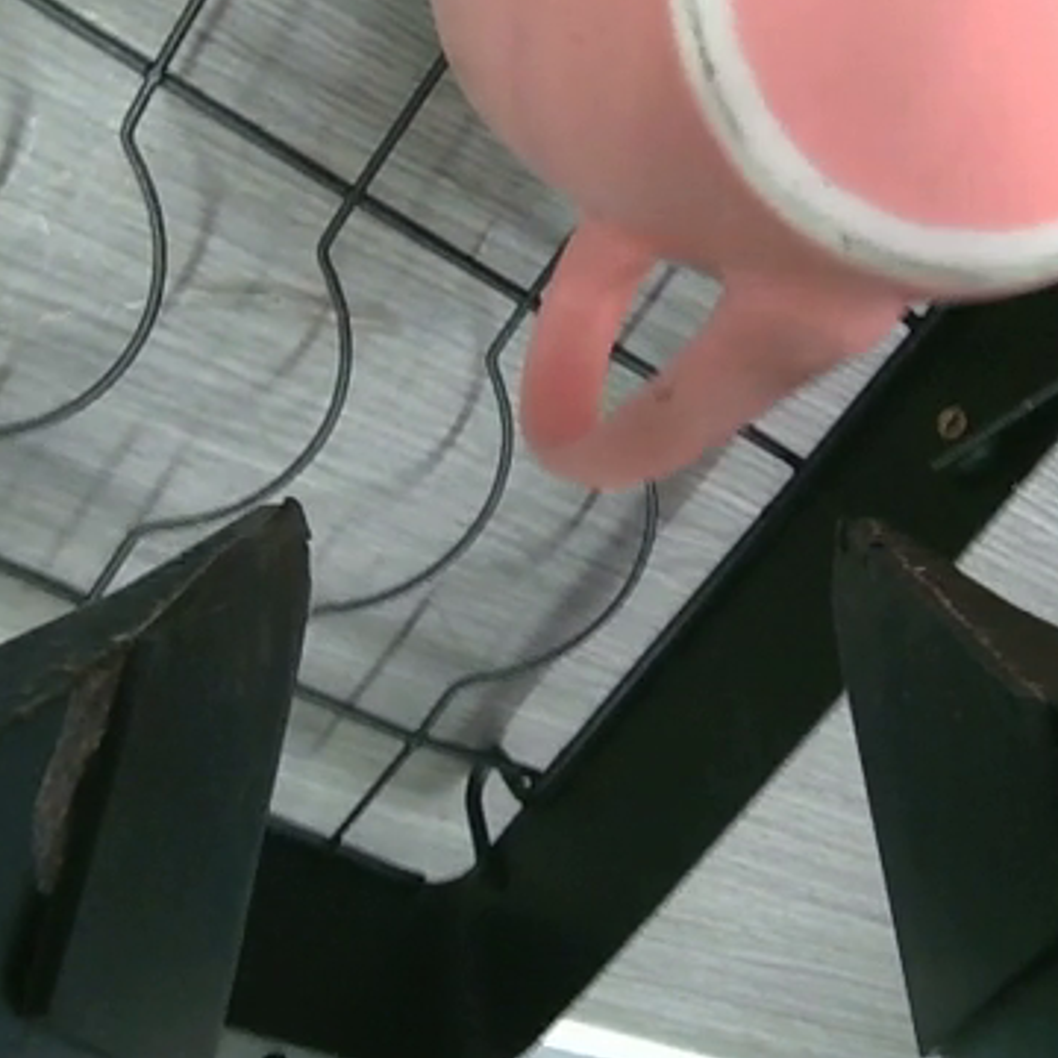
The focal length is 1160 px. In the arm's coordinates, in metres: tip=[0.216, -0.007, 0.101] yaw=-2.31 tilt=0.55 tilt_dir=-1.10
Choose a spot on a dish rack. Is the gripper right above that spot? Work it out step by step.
Dish rack: at (456, 950)
Spot straight below the gripper: (536, 461)
Offset right in the picture ≈ -0.013 m
Offset up in the picture ≈ -0.120 m
Picture right, in the arm's axes = (cos(yaw), sin(yaw)) = (cos(-2.31), sin(-2.31)) = (-0.674, -0.739)
Picture up, in the arm's axes = (-sin(yaw), cos(yaw)) = (0.739, -0.674)
Move = offset right × picture right + offset up × picture up = -0.013 × (-0.674, -0.739) + (-0.120) × (0.739, -0.674) = (-0.080, 0.090) m
Goal = tip + move = (0.216, -0.007) + (-0.080, 0.090) = (0.136, 0.083) m
Length of the move = √((-0.080)² + 0.090²) = 0.120 m
Lined up (within 0.02 m)? 0.120 ≥ 0.02, so no
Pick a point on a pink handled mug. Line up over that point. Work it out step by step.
Pink handled mug: at (874, 4)
Spot straight below the gripper: (536, 461)
Offset right in the picture ≈ 0.017 m
Offset up in the picture ≈ 0.067 m
Picture right, in the arm's axes = (cos(yaw), sin(yaw)) = (cos(-2.31), sin(-2.31)) = (-0.674, -0.739)
Picture up, in the arm's axes = (-sin(yaw), cos(yaw)) = (0.739, -0.674)
Move = offset right × picture right + offset up × picture up = 0.017 × (-0.674, -0.739) + 0.067 × (0.739, -0.674) = (0.038, -0.058) m
Goal = tip + move = (0.216, -0.007) + (0.038, -0.058) = (0.254, -0.065) m
Length of the move = √(0.038² + (-0.058)²) = 0.069 m
Lined up already (within 0.02 m)? 0.069 ≥ 0.02, so no
